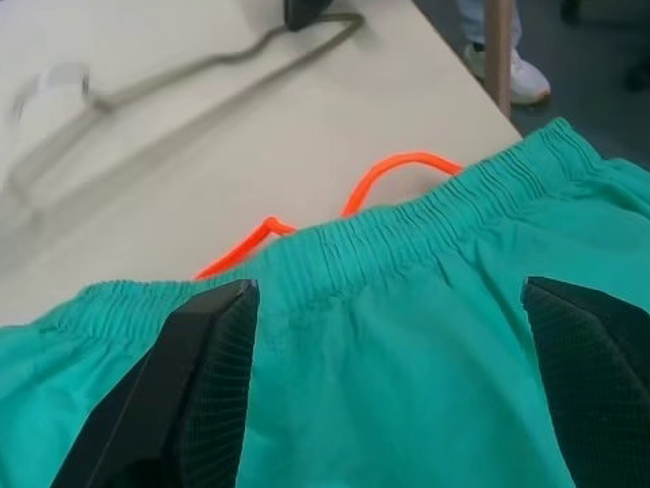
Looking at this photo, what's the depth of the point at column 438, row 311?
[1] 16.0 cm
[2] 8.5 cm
1

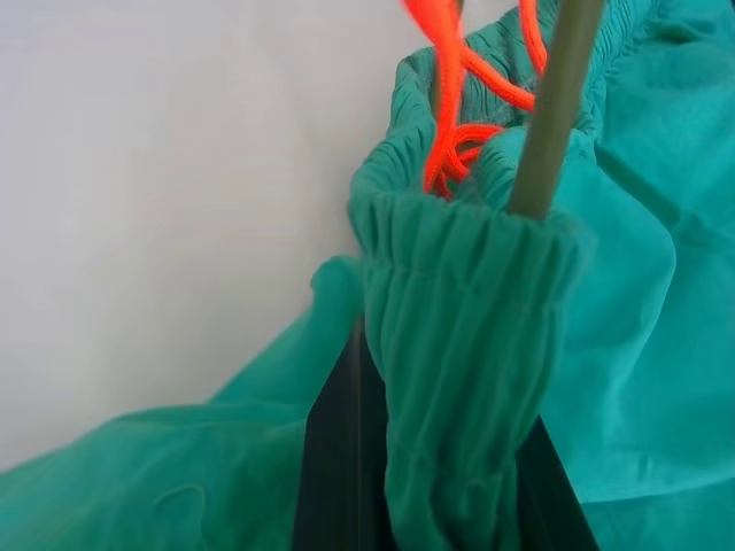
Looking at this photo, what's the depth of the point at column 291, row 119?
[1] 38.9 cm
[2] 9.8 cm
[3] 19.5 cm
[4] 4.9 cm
3

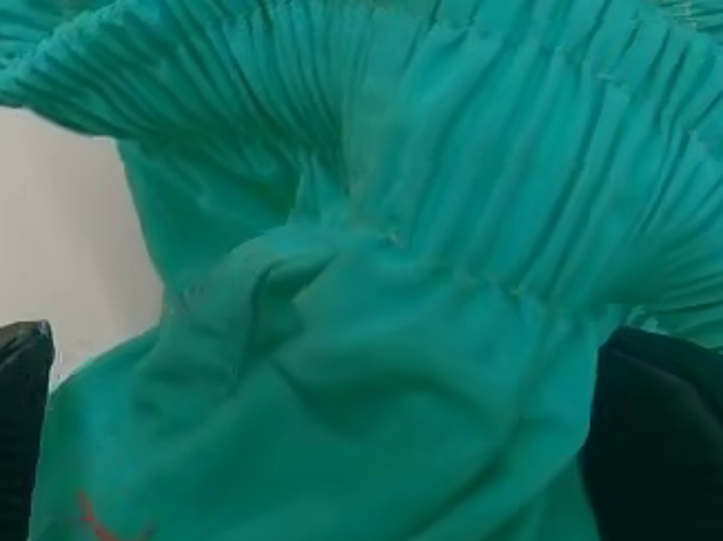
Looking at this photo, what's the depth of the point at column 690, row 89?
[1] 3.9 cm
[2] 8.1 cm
2

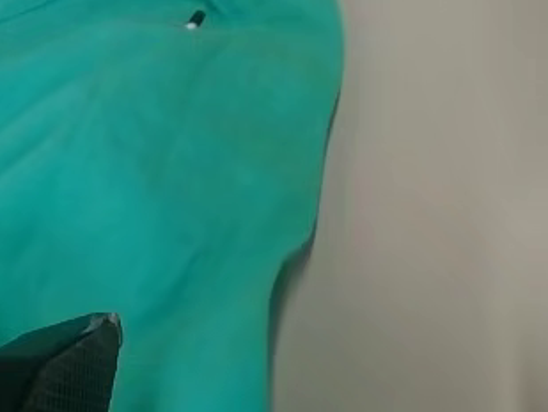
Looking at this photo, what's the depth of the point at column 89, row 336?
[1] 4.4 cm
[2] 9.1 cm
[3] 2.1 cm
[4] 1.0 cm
2

